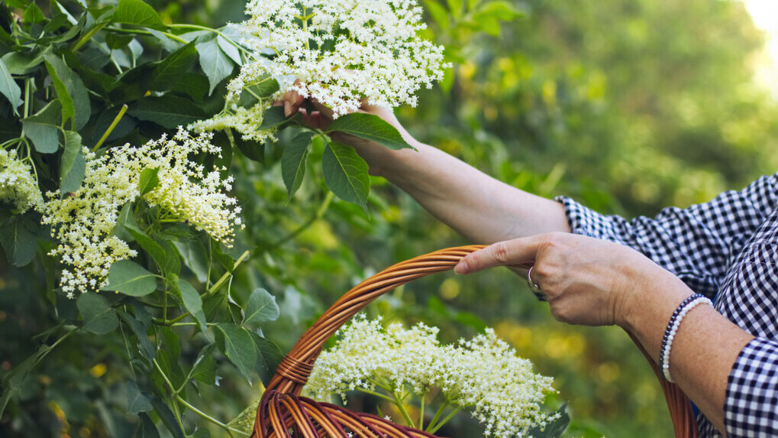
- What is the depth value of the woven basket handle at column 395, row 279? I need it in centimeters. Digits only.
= 65.7
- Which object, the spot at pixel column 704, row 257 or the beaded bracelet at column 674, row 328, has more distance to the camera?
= spot at pixel column 704, row 257
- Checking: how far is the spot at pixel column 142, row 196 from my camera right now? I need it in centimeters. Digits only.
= 57.8
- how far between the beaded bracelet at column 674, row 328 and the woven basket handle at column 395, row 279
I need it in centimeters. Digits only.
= 22.0
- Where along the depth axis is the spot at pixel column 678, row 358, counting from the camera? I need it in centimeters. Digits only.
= 58.6
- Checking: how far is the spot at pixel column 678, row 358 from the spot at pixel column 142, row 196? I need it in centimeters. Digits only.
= 41.0
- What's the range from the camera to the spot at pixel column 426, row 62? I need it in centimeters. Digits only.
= 64.3
